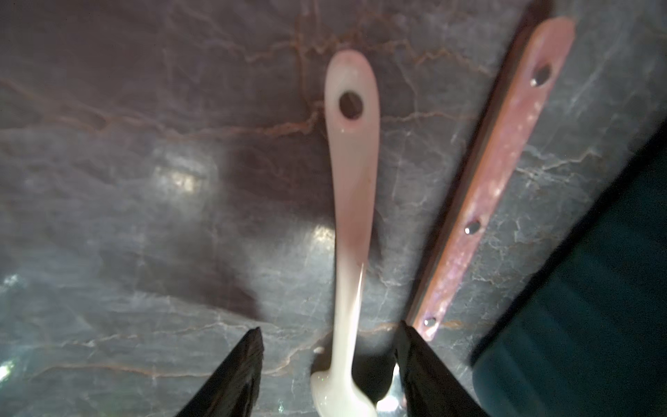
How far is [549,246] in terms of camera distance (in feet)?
0.37

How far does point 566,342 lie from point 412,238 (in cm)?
8.3

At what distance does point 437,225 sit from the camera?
0.09 m

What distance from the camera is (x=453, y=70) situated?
0.220 ft

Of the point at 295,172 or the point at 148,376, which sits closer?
the point at 295,172

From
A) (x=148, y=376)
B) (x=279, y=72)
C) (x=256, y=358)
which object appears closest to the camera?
(x=279, y=72)

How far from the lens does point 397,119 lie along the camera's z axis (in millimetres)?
71

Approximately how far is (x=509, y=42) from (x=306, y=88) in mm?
59

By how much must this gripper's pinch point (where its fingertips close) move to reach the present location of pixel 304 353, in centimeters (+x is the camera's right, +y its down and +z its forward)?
(-1.4, 2.0, 2.5)

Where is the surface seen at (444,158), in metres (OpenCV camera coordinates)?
(0.039, -0.015, 0.080)

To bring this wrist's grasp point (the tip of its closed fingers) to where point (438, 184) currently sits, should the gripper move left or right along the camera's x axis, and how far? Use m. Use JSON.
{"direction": "right", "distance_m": 0.039}

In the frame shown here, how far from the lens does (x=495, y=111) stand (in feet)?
0.23

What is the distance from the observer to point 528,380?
0.11 m

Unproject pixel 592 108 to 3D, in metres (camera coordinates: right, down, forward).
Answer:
(0.091, -0.032, 0.081)

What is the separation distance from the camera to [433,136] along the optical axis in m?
0.08

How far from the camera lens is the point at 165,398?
0.12 meters

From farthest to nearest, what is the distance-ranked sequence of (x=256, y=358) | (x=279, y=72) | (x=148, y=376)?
1. (x=148, y=376)
2. (x=256, y=358)
3. (x=279, y=72)

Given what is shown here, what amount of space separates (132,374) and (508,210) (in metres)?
0.18

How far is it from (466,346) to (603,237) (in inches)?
3.51

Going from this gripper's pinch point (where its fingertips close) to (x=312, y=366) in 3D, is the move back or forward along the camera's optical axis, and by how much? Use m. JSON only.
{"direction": "forward", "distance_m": 0.032}

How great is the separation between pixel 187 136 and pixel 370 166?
0.05m

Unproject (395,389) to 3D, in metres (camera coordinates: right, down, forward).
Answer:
(0.038, 0.099, 0.136)

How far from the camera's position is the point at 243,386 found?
0.248ft

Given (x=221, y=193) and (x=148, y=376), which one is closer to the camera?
(x=221, y=193)

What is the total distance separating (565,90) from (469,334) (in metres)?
0.12

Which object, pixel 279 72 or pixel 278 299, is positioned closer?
pixel 279 72

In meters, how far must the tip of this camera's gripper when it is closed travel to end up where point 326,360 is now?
0.04
